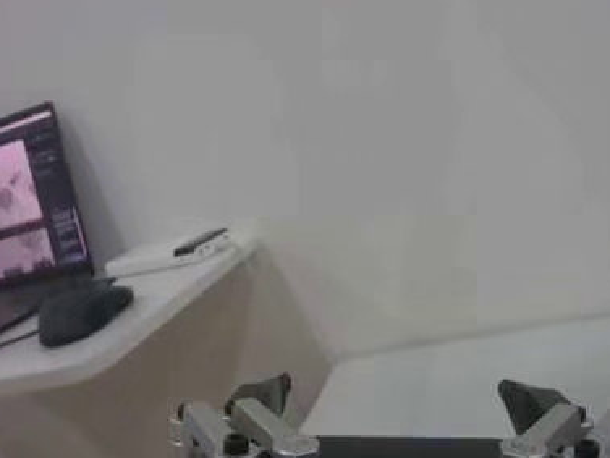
Seen from the camera, the point at [390, 232] lies at a depth of 69 centimetres.
The distance from the camera to the point at [237, 199] is 75 centimetres.
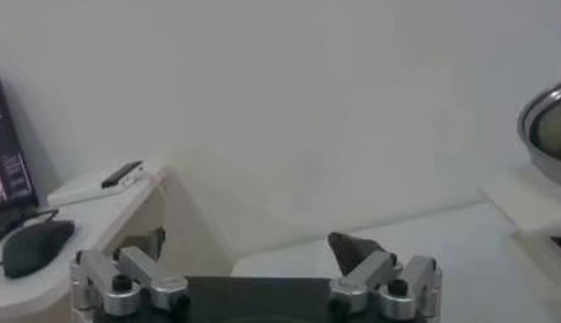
Seen from the camera, the point at [121, 73] lies at a depth of 66 centimetres.
The distance from the camera to the point at [241, 14] is 62 centimetres.
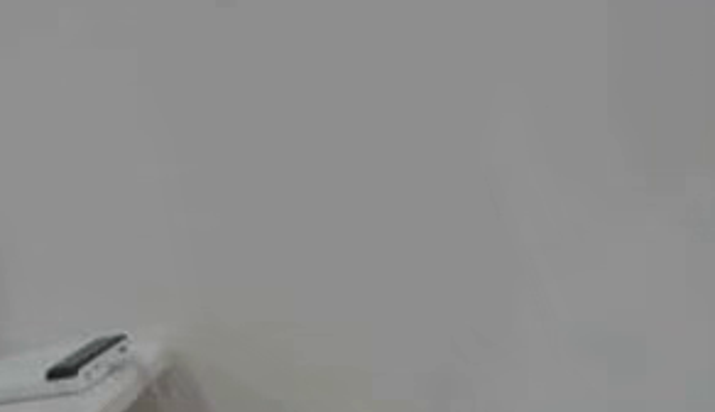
Seen from the camera, the point at [52, 182] lies at a depth of 71 centimetres.
The distance from the camera to the point at [522, 219] is 65 centimetres.
